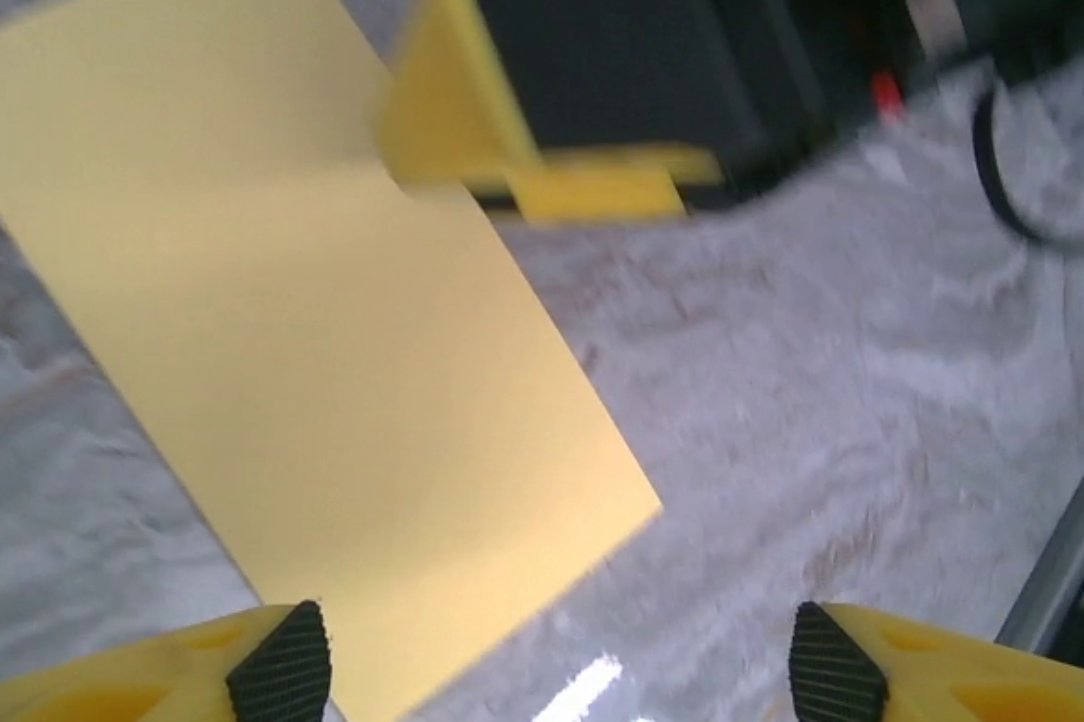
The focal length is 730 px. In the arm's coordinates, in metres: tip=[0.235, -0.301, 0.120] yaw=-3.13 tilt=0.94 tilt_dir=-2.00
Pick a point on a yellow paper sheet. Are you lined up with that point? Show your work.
Yellow paper sheet: pixel (327, 342)
Going straight down, the gripper lands at: (342, 646)
Offset right in the image ≈ -0.013 m
Offset up in the image ≈ 0.078 m
Image right, in the arm's axes = (cos(yaw), sin(yaw)) = (cos(-3.13), sin(-3.13)) = (-1.000, -0.012)
Image up, in the arm's axes = (-sin(yaw), cos(yaw)) = (0.012, -1.000)
Move = offset right × image right + offset up × image up = -0.013 × (-1.000, -0.012) + 0.078 × (0.012, -1.000) = (0.014, -0.078) m
New position = tip + move = (0.235, -0.301) + (0.014, -0.078) = (0.249, -0.379) m
Length of the move = √(0.014² + (-0.078)²) = 0.079 m
Lined up (within 0.02 m)? 0.079 ≥ 0.02, so no
